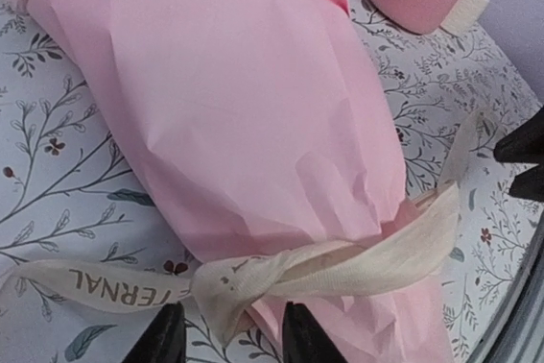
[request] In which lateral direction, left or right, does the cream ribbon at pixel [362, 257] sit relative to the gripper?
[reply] right
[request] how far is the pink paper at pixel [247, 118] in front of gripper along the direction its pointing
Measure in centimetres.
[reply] approx. 7.2 cm
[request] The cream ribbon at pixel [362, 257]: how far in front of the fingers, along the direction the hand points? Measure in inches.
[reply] approx. 0.8 in
